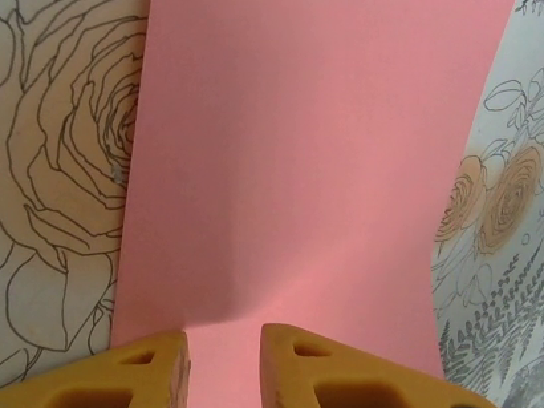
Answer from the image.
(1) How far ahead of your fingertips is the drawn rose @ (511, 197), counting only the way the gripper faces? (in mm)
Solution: 79
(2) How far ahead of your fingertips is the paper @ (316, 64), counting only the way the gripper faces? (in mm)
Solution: 14
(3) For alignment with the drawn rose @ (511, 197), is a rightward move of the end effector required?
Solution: Yes
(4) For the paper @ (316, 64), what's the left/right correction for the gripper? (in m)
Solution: 0.015 to the right
